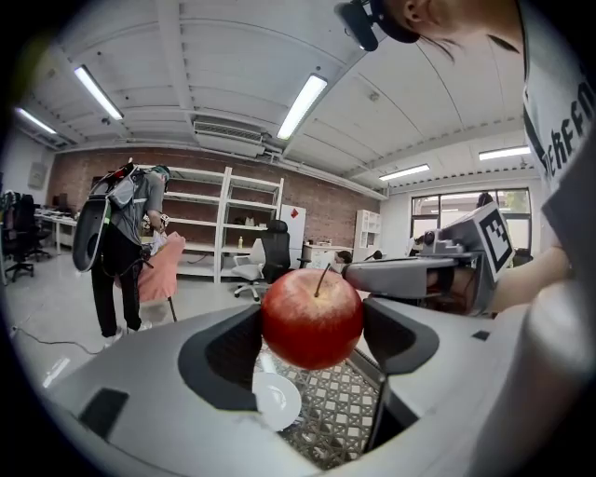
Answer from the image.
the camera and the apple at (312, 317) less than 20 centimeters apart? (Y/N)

Y

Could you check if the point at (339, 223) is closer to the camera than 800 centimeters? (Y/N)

Y

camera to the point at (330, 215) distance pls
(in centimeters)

about 361 centimeters

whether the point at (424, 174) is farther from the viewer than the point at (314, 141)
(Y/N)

Y

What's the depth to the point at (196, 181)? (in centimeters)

about 213 centimeters

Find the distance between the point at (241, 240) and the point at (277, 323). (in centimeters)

about 231 centimeters

